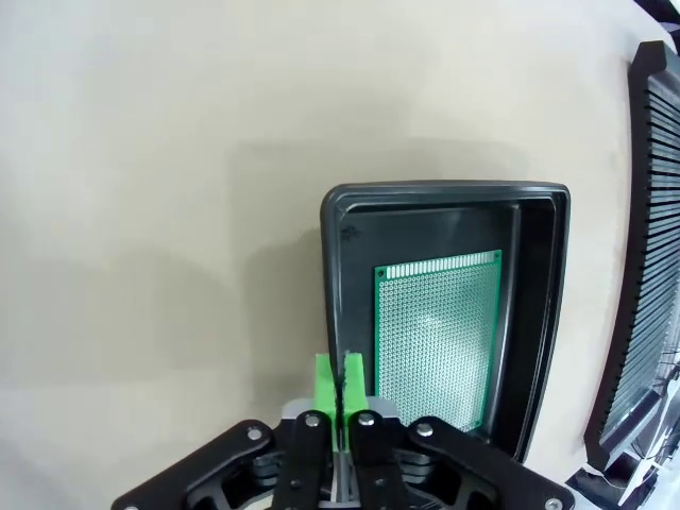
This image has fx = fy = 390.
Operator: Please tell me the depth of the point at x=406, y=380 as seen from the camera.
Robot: Around 176 mm.
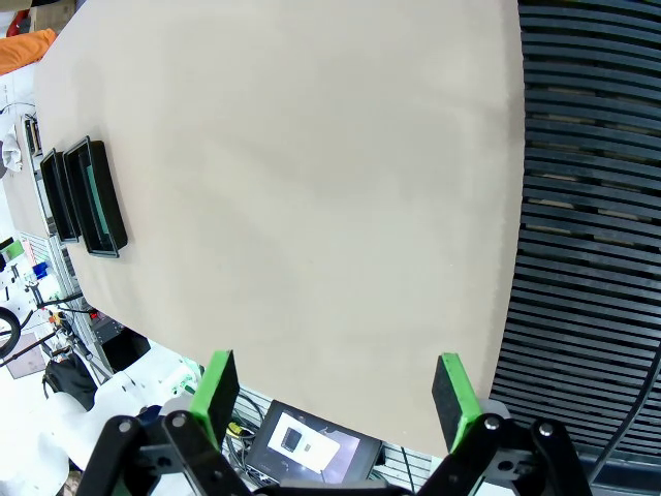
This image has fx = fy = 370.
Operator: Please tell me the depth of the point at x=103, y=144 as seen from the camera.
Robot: Around 457 mm.
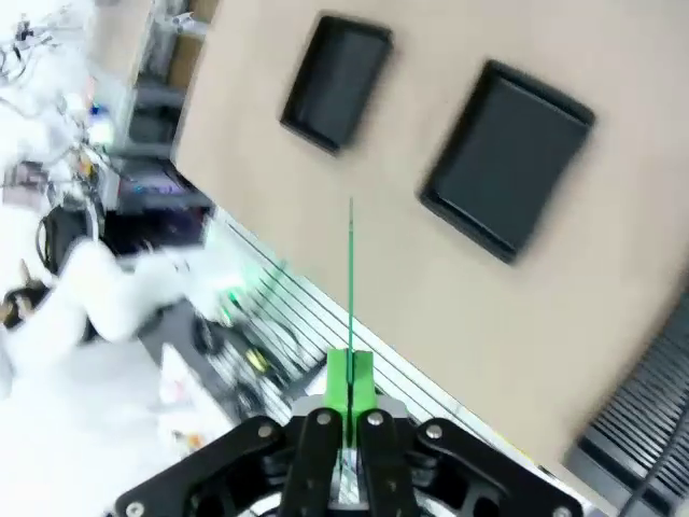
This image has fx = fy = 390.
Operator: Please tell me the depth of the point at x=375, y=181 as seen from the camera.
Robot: Around 509 mm.
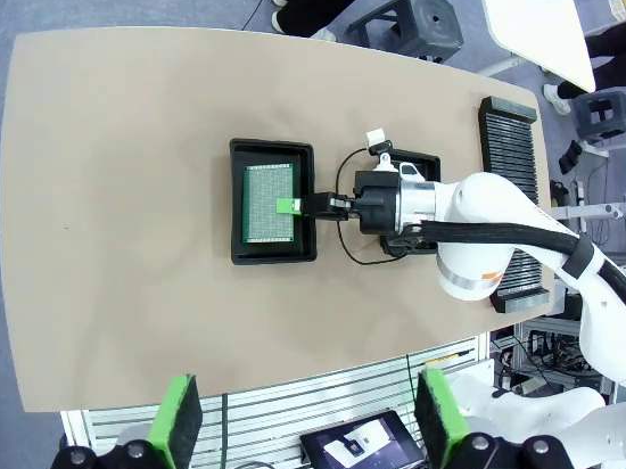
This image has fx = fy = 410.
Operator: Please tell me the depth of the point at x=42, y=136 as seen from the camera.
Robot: Around 507 mm.
